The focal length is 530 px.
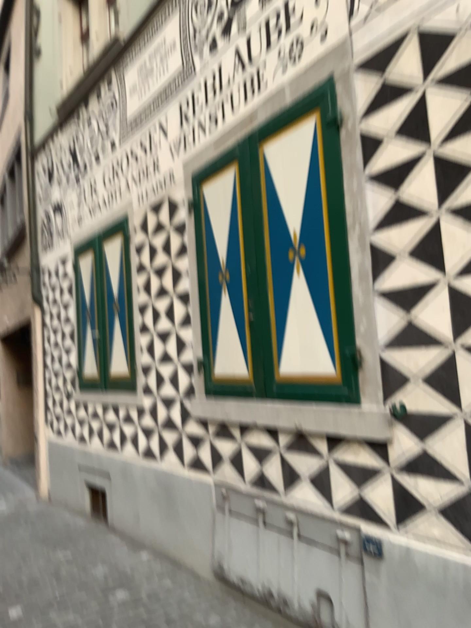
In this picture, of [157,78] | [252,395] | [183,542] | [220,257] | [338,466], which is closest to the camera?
[338,466]

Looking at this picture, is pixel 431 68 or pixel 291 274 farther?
pixel 291 274

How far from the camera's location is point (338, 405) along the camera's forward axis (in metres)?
2.59

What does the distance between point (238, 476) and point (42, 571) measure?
1884 mm

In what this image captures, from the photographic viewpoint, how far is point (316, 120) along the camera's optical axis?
2.68m

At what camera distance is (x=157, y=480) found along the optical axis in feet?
14.2

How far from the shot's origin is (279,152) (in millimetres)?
2943

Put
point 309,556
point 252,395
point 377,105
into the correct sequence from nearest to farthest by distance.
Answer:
1. point 377,105
2. point 309,556
3. point 252,395

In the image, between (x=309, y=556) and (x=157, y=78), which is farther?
(x=157, y=78)

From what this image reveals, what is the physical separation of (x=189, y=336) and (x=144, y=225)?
45.3 inches

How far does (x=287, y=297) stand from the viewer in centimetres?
290

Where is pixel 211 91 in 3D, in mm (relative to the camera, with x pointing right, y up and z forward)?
(-172, 1496, 3580)

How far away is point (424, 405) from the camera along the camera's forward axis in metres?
2.17

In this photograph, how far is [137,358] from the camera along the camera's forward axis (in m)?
4.56

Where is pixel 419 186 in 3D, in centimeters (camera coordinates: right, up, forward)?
(75, 52, 217)

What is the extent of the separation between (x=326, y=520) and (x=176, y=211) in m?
2.41

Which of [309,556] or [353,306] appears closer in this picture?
[353,306]

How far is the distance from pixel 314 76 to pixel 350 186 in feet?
2.17

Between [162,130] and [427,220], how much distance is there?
2.70m

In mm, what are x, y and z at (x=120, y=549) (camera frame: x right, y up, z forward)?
(-973, -1986, 4434)

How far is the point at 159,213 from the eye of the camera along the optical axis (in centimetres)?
422

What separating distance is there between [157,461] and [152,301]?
4.27 feet

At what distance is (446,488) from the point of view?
2100 millimetres
